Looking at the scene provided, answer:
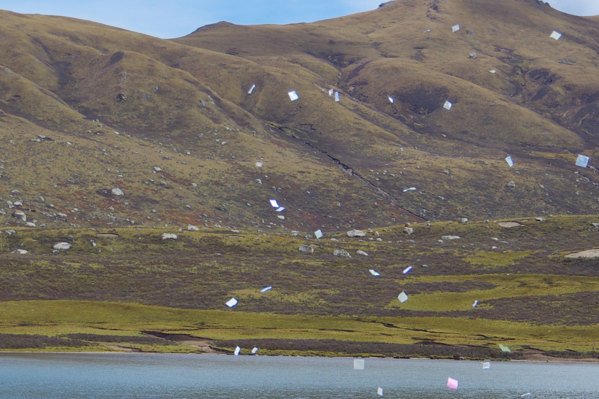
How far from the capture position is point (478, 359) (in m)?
77.7

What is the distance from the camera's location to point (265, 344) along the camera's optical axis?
261 feet

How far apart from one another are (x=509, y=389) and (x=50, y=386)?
994 inches

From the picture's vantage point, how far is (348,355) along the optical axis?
254 ft

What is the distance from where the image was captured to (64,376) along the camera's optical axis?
5700cm

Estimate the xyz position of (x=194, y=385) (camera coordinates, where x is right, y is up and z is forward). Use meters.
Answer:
(-5.62, -9.96, 55.13)

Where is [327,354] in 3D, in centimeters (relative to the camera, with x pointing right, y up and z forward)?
(196, -1144, 7707)

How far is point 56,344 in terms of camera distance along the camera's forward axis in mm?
74414

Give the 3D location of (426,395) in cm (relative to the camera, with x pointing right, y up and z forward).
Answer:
(627, -995, 5373)

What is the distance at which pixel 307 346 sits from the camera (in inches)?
3141

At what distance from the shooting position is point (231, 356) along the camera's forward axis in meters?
73.5

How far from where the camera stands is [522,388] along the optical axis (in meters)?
60.7

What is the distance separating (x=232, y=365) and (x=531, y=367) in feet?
70.4

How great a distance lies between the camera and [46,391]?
4891 centimetres
